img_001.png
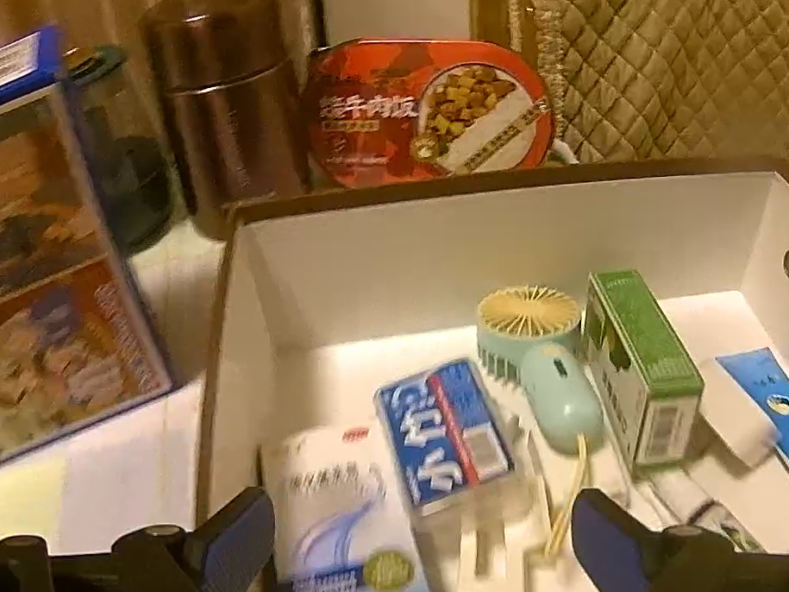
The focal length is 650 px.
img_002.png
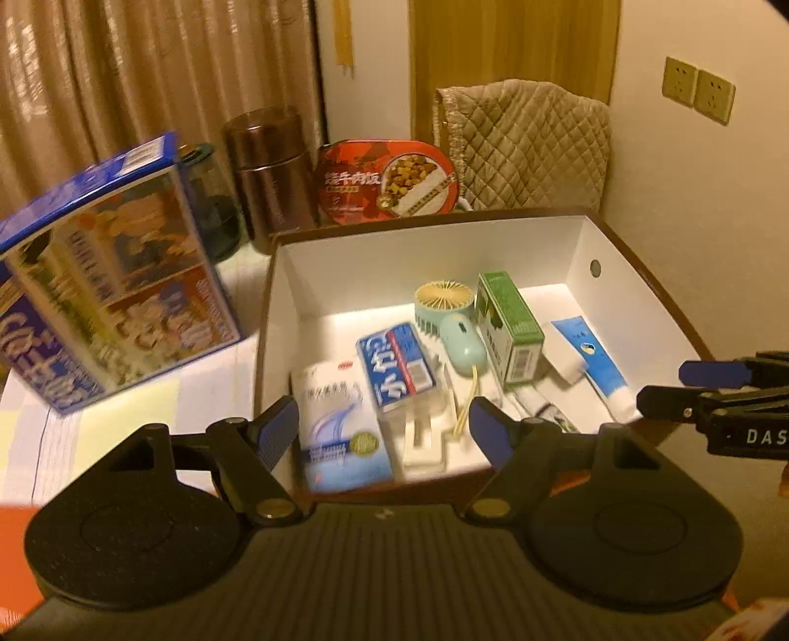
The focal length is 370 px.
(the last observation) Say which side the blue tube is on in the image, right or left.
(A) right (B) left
(A) right
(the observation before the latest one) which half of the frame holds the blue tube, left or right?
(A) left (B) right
(B) right
